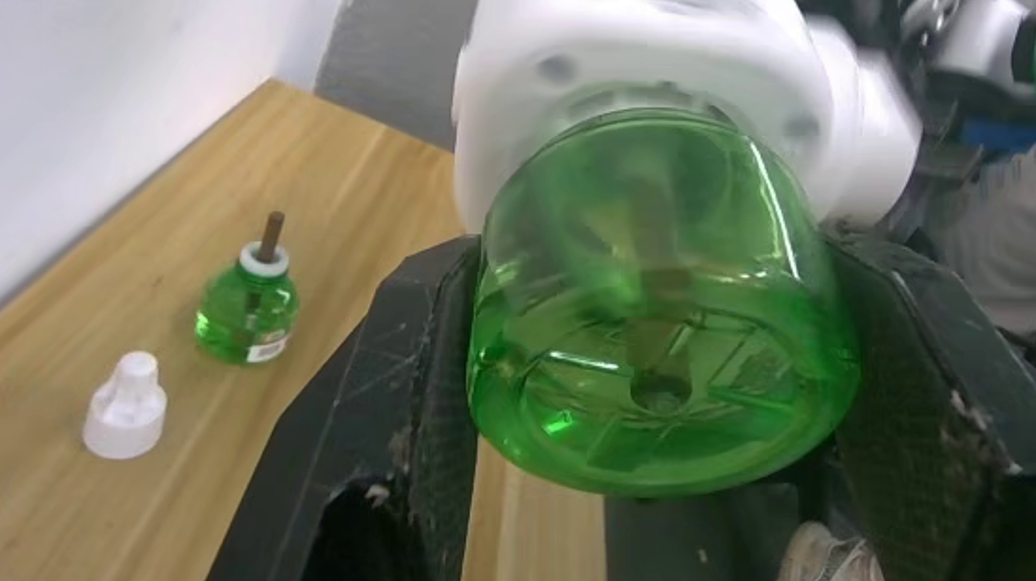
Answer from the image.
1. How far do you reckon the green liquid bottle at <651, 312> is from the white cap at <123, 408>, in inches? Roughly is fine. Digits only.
11
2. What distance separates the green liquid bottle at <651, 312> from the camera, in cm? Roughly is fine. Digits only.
7
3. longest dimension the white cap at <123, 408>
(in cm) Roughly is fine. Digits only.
4
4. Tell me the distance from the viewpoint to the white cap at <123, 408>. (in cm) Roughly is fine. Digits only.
28
